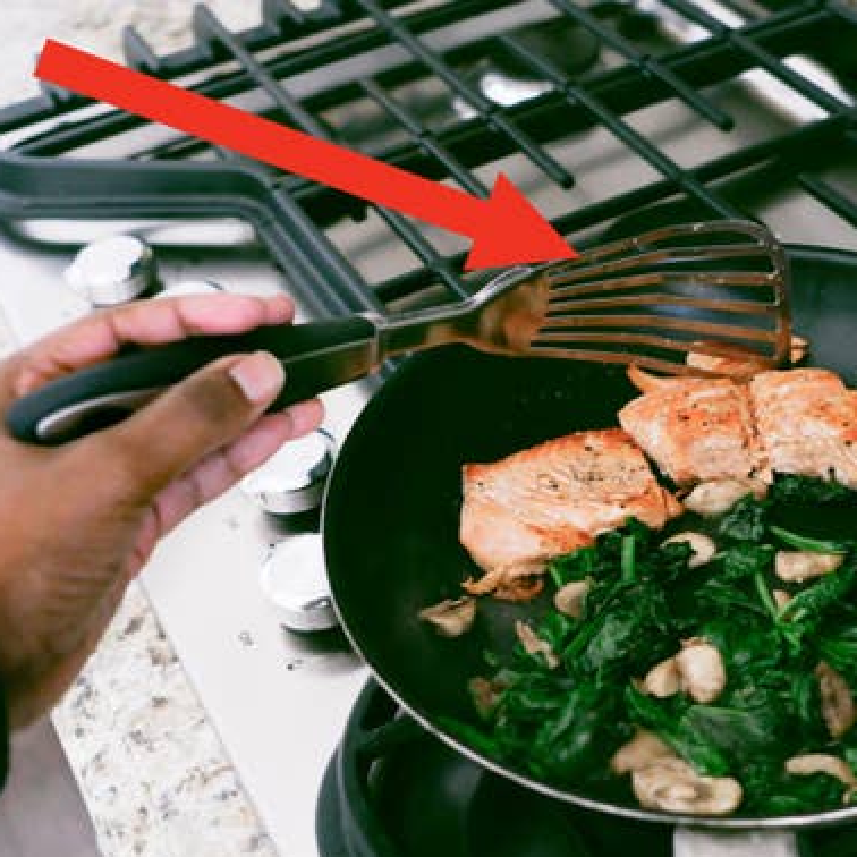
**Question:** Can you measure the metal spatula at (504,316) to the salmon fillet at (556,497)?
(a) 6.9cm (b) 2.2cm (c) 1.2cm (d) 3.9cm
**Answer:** (a) 6.9cm

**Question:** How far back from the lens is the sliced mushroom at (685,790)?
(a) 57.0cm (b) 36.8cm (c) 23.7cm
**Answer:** (a) 57.0cm

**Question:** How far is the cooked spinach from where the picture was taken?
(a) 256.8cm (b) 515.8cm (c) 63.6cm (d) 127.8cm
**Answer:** (c) 63.6cm

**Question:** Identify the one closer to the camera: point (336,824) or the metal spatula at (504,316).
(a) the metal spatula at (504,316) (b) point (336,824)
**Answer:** (b) point (336,824)

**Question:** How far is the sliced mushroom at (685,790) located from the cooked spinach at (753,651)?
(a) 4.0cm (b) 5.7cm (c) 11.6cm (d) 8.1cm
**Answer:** (d) 8.1cm

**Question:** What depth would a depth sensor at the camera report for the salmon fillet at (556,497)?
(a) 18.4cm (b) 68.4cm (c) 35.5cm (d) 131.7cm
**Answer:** (b) 68.4cm

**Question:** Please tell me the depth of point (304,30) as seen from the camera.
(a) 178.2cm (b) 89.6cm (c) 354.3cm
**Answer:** (b) 89.6cm

